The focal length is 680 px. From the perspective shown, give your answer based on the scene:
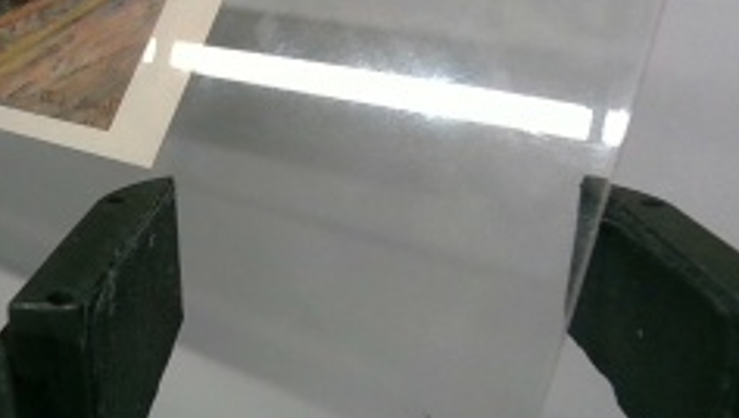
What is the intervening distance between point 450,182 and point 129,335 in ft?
0.423

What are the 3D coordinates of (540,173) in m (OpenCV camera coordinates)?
(0.047, -0.010, 0.191)

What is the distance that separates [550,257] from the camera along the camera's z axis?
17.6 cm

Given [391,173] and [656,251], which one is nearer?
[656,251]

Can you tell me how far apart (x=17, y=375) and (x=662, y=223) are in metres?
0.080

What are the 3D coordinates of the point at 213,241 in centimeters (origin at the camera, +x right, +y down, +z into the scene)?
(-4.6, 0.9, 19.6)

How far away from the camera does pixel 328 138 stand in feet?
0.693

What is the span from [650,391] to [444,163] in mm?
118

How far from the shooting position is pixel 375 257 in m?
0.184

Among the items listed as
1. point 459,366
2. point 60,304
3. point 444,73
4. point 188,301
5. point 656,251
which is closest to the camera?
point 60,304

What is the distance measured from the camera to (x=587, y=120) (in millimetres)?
198

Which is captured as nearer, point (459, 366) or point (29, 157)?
point (459, 366)

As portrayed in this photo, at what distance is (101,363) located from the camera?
0.226 feet

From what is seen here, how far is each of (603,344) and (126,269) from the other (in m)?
0.065

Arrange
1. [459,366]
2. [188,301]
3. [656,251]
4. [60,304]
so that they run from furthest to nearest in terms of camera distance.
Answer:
[188,301], [459,366], [656,251], [60,304]

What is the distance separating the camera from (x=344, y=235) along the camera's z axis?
190 millimetres

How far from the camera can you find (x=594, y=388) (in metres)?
0.157

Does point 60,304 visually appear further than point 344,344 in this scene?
No

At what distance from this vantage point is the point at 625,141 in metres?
0.192

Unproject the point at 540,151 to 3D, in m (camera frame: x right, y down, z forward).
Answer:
(0.048, -0.016, 0.195)

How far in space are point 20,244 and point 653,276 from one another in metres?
0.191

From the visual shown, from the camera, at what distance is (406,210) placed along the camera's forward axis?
191 millimetres

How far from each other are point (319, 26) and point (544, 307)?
0.427 ft
